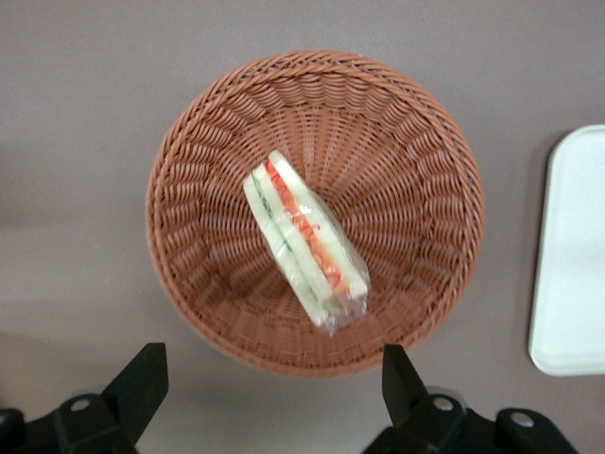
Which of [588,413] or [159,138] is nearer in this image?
[159,138]

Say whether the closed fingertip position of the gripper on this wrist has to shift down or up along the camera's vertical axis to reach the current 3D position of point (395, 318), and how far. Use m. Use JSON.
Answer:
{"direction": "down", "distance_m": 0.033}

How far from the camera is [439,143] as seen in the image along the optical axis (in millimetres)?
300

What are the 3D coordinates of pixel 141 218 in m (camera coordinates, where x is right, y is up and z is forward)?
(-0.167, 0.014, 0.373)

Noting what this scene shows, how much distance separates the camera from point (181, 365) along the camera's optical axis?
419mm

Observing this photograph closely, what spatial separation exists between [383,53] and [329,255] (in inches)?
7.75

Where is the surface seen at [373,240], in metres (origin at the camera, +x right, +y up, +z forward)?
(0.068, -0.009, 0.361)

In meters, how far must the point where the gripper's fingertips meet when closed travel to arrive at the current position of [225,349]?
0.208

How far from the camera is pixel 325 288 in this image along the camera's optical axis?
25.7 centimetres

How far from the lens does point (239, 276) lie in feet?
1.232

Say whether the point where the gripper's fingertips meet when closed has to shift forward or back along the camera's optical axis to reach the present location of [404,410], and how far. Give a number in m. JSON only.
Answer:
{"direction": "back", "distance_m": 0.049}

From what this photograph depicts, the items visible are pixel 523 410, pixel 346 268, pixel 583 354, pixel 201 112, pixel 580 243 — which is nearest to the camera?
pixel 523 410

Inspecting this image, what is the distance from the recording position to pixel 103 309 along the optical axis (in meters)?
0.401

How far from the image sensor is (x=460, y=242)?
322 millimetres

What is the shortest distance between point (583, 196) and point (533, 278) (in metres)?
0.094

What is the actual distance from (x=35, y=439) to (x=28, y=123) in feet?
1.164

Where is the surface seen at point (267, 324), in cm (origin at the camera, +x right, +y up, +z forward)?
(-3.9, -9.6, 38.1)

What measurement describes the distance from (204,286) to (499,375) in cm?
34.4

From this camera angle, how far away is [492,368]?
41.4 cm

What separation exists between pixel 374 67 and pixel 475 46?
0.390 feet

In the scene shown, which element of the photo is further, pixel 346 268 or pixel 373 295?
pixel 373 295

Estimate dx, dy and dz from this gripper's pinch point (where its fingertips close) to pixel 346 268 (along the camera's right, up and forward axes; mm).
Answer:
(41, 27, 95)

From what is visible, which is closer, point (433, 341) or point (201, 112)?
point (201, 112)

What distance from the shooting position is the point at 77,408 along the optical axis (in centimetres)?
10.1

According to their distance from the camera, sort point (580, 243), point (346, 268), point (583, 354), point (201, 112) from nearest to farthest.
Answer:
point (346, 268)
point (201, 112)
point (580, 243)
point (583, 354)

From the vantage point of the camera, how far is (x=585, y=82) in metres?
0.334

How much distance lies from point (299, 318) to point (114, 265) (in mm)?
203
